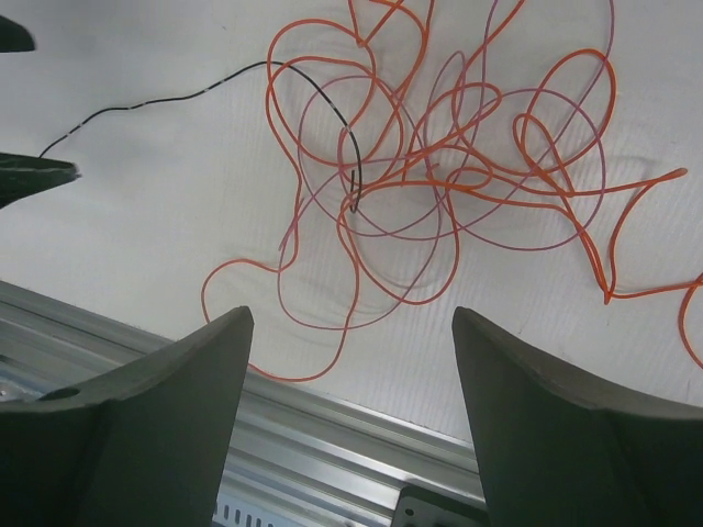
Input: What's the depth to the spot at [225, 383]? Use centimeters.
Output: 12.0 centimeters.
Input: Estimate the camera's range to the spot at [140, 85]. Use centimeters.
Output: 28.8 centimeters.
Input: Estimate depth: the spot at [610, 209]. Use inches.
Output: 9.2 inches.
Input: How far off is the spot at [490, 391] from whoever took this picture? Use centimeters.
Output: 10.8 centimeters.
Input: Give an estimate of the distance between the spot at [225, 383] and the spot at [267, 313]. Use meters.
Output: 0.190 meters.
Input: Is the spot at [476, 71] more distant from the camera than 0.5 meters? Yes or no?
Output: No.
